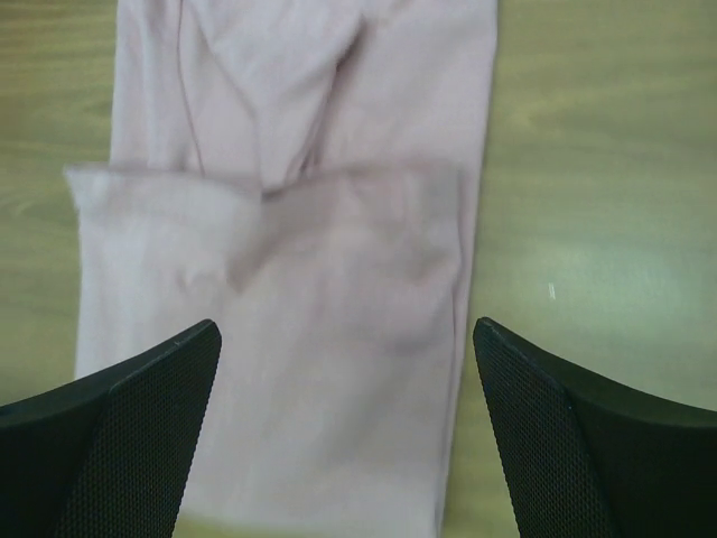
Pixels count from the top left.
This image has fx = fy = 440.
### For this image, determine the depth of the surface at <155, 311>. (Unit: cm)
It's about 28.7cm away.

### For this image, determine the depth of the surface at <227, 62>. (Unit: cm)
It's about 27.5cm away.

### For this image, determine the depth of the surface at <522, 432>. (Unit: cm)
It's about 10.5cm away.

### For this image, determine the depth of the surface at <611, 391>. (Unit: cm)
It's about 8.4cm away.

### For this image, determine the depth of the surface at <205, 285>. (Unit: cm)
It's about 27.8cm away.

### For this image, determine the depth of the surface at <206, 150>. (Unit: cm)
It's about 28.1cm away.

